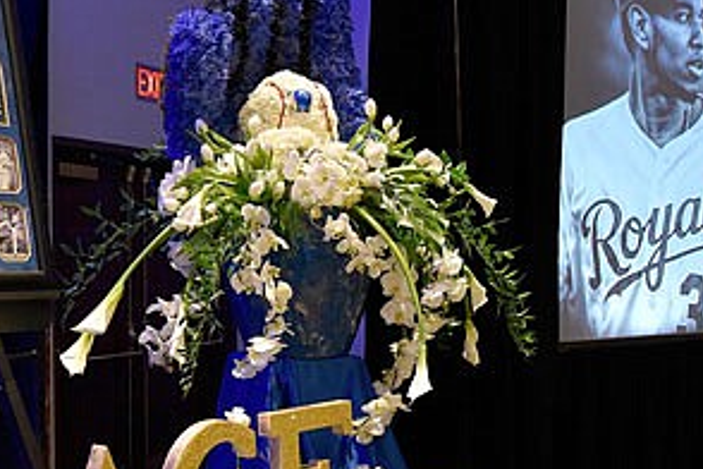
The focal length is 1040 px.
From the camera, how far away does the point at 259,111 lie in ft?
5.99

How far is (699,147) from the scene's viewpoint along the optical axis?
3.25 m

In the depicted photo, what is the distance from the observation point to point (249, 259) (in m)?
1.47

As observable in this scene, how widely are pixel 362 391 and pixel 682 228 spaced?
1.79m

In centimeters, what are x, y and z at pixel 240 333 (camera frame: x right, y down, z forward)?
(-19, 17, 180)

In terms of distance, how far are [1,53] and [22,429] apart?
0.82 metres

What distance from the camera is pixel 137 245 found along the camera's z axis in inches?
175

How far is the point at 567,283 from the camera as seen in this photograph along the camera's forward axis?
2.95 metres

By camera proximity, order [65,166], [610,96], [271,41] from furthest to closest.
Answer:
[65,166]
[610,96]
[271,41]

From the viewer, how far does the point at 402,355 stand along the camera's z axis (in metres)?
1.49

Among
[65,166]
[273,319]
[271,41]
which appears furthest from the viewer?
[65,166]

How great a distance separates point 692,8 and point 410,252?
2092 millimetres

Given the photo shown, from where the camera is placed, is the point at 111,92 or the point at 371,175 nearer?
the point at 371,175

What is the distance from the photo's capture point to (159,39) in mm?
4338

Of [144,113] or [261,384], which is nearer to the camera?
[261,384]

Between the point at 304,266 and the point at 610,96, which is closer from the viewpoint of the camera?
the point at 304,266

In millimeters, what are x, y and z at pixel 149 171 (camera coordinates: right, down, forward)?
(-800, -249, 4108)

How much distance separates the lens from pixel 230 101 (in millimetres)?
2083

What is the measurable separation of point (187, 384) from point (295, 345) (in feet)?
0.81

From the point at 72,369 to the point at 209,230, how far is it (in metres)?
0.35

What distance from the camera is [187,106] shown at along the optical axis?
2018 mm

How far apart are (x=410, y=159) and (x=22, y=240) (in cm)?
100

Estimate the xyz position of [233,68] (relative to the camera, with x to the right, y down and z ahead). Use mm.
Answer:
(-236, -329, 2074)
